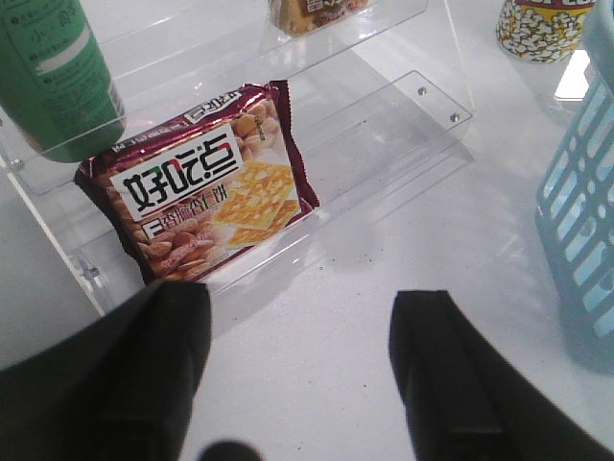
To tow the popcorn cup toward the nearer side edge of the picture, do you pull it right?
yes

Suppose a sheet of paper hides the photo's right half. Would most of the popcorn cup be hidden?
yes

